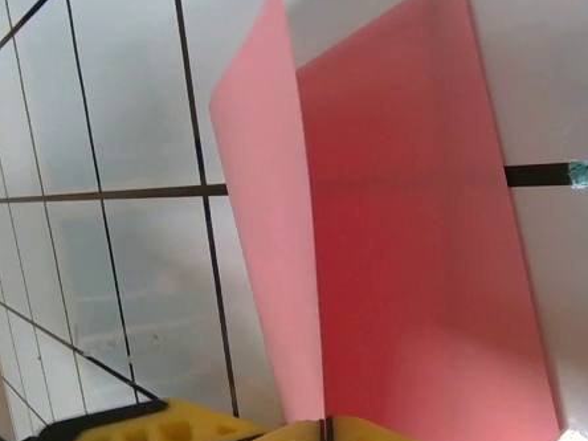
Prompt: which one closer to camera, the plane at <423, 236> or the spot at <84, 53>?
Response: The plane at <423, 236>

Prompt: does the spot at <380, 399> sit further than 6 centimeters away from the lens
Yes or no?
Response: Yes

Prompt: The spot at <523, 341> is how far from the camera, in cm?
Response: 10.0 centimeters

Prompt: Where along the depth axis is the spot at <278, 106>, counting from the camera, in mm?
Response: 146 millimeters

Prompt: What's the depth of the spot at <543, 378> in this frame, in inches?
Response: 3.9 inches

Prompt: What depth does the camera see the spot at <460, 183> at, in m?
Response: 0.106 meters

